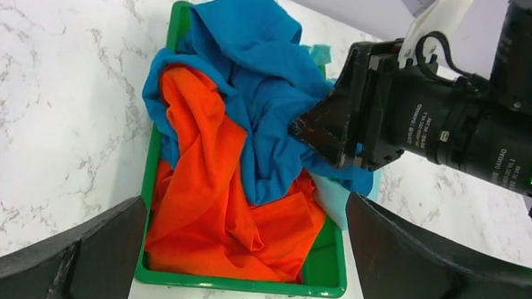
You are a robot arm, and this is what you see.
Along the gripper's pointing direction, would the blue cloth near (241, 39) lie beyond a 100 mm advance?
Yes
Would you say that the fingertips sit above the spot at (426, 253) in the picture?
Yes
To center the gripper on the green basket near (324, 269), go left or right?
Right
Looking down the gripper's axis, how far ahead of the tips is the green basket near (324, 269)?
88 mm
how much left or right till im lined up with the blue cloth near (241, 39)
Left 4 mm
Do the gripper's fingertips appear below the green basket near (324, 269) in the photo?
No
